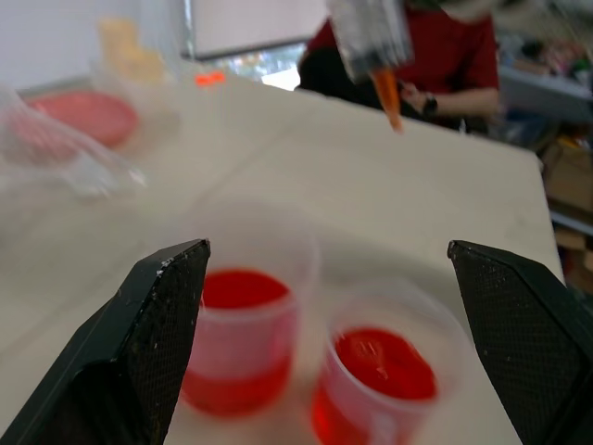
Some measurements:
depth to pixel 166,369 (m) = 0.069
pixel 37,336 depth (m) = 0.256
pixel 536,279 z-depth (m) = 0.070
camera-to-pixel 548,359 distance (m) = 0.063
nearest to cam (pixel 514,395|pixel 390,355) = pixel 514,395
